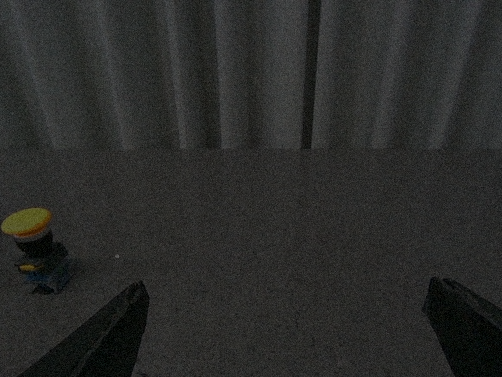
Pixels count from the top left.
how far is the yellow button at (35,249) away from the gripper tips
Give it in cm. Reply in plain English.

From the fingertips, the distance to the yellow button at (35,249) comes to 29.0 cm.

